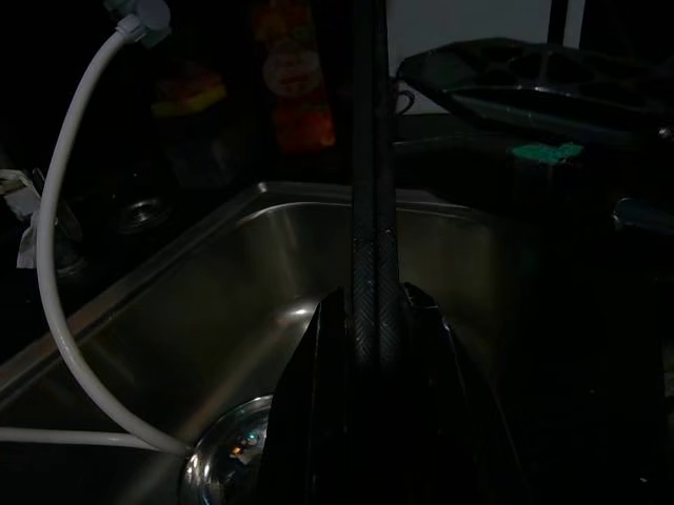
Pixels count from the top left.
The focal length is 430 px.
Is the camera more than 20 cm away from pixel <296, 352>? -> No.
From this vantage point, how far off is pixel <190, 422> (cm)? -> Roughly 47.2 cm.
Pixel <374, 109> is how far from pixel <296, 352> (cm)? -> Roughly 6.2 cm.
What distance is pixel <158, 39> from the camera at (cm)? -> Roughly 36.7 cm.
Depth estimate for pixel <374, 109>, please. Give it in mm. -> Roughly 106 mm.
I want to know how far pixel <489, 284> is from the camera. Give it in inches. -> Roughly 18.2 in.
